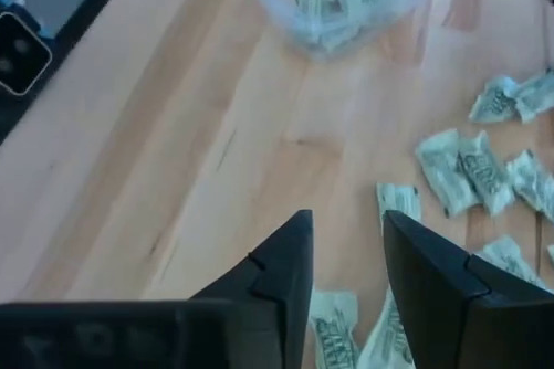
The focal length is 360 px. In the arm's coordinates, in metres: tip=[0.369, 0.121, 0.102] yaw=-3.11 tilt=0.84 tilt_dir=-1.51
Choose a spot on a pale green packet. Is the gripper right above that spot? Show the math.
Pale green packet: at (332, 304)
Where the gripper would land: (345, 291)
Gap right in the picture ≈ -0.007 m
Gap up in the picture ≈ -0.007 m
Picture right, in the arm's axes = (cos(yaw), sin(yaw)) = (cos(-3.11), sin(-3.11)) = (-1.000, -0.032)
Picture up, in the arm's axes = (-sin(yaw), cos(yaw)) = (0.032, -1.000)
Move = gap right × picture right + gap up × picture up = -0.007 × (-1.000, -0.032) + (-0.007) × (0.032, -1.000) = (0.007, 0.007) m
Goal = tip + move = (0.369, 0.121) + (0.007, 0.007) = (0.376, 0.128) m
Length of the move = √(0.007² + 0.007²) = 0.010 m
Lined up (within 0.02 m)? 0.010 < 0.02, so yes
